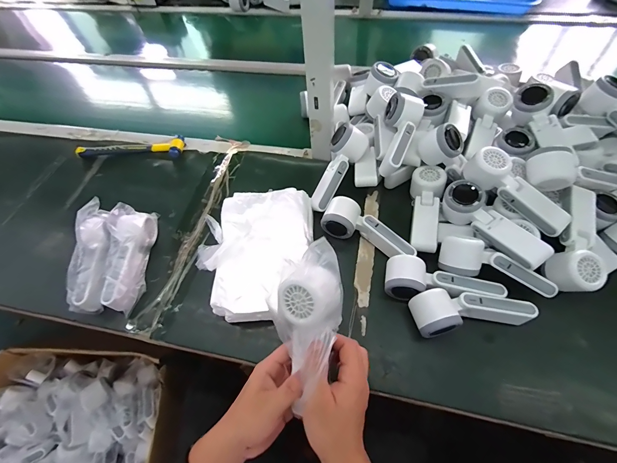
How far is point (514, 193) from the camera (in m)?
0.452
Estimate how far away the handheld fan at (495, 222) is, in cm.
46.5
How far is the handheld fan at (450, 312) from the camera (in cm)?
43.0
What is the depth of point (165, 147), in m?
0.677
